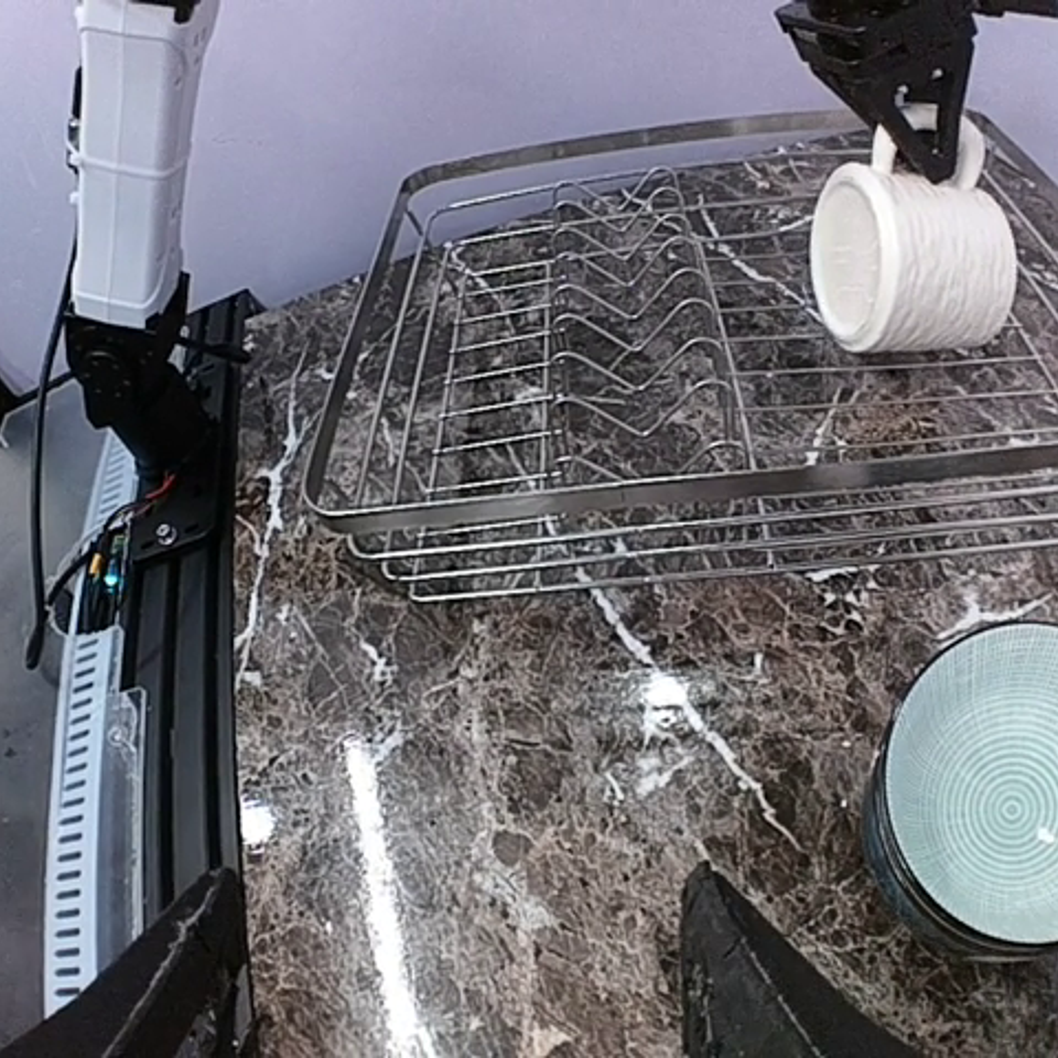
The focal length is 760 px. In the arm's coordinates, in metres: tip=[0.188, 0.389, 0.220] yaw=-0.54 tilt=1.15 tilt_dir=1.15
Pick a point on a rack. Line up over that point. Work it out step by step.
Rack: at (591, 391)
Going straight down, the gripper lands at: (603, 1000)
Offset right in the image ≈ 0.027 m
Offset up in the image ≈ 0.338 m
Image right, in the arm's axes = (cos(yaw), sin(yaw)) = (cos(-0.54), sin(-0.54)) = (0.858, -0.514)
Image up, in the arm's axes = (-sin(yaw), cos(yaw)) = (0.514, 0.858)
Move = offset right · image right + offset up · image up = 0.027 · (0.858, -0.514) + 0.338 · (0.514, 0.858) = (0.197, 0.276) m
New position = tip + move = (0.188, 0.389) + (0.197, 0.276) = (0.385, 0.665) m
Distance to move = √(0.197² + 0.276²) = 0.339 m
Lined up before the move (within 0.02 m)? 0.339 ≥ 0.02, so no
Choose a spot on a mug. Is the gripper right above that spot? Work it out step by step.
Mug: at (913, 258)
Going straight down, the gripper lands at: (603, 1000)
Offset right in the image ≈ 0.195 m
Offset up in the image ≈ 0.270 m
Image right, in the arm's axes = (cos(yaw), sin(yaw)) = (cos(-0.54), sin(-0.54)) = (0.858, -0.514)
Image up, in the arm's axes = (-sin(yaw), cos(yaw)) = (0.514, 0.858)
Move = offset right · image right + offset up · image up = 0.195 · (0.858, -0.514) + 0.270 · (0.514, 0.858) = (0.306, 0.131) m
New position = tip + move = (0.188, 0.389) + (0.306, 0.131) = (0.494, 0.520) m
Distance to move = √(0.306² + 0.131²) = 0.333 m
Lined up (within 0.02 m)? 0.333 ≥ 0.02, so no
